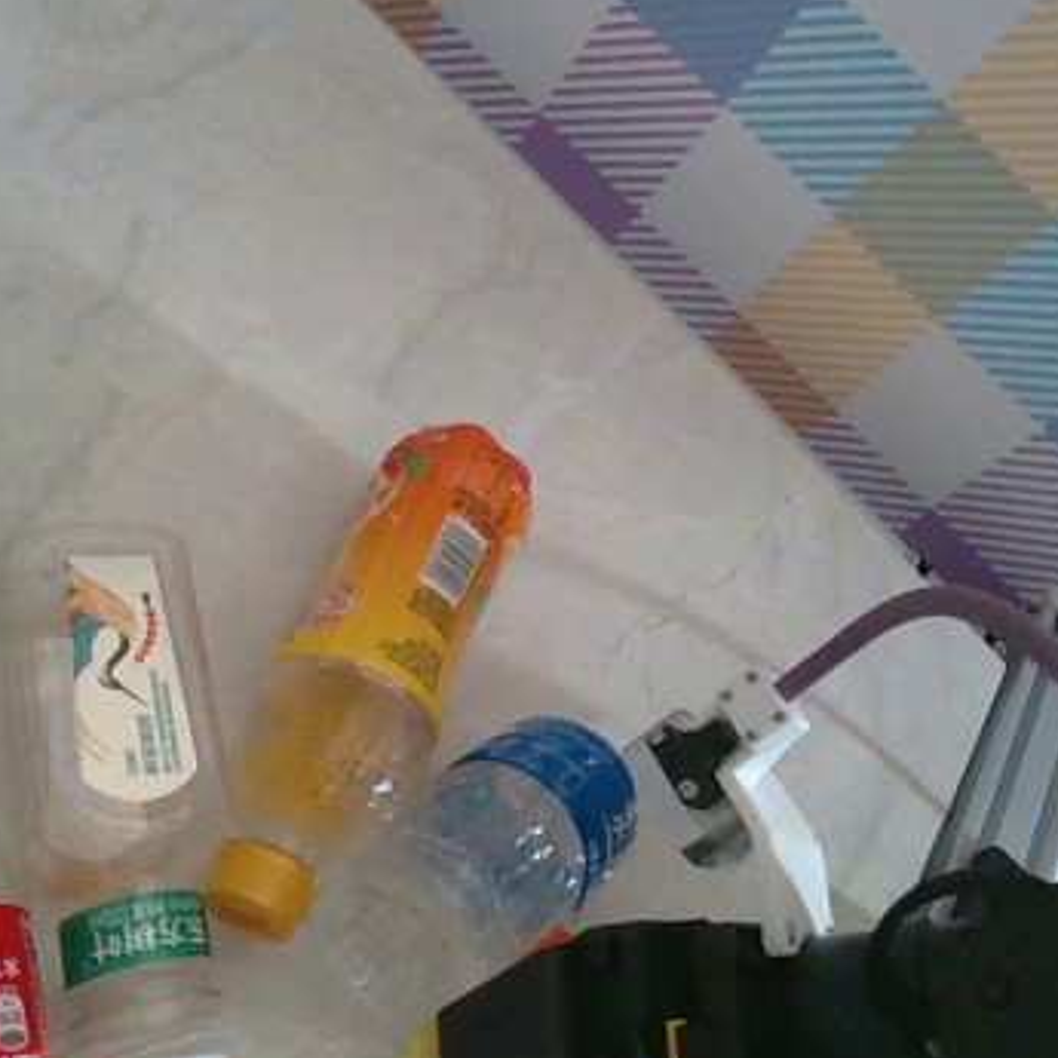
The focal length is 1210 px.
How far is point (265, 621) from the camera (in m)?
0.45
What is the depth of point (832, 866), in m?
0.54
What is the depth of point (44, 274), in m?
0.47
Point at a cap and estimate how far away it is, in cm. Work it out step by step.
Pixel: (259, 887)
Edge pixels: (214, 866), (305, 911)
Size in the image = sqrt((305 - 214)^2 + (911 - 866)^2) = 102 px
Real size: about 3.0 cm
Depth = focal length * real size / size in the image = 1210 * 3.0 / 102 = 35.6 cm
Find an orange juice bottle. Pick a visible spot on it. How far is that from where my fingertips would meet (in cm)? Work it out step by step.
Where the fingertips would meet: pixel (581, 1024), depth: about 9.3 cm
Orange juice bottle: pixel (354, 694), depth: about 39.5 cm
Ahead = object depth - fingertip depth = 39.5 - 9.3 = 30.2 cm
Right of the fingertips: about -7.2 cm
Down from the fingertips: about 0.6 cm
Total distance = sqrt(ahead^2 + right^2 + down^2) = sqrt(30.2^2 + (-7.2)^2 + 0.6^2) = 31.1 cm
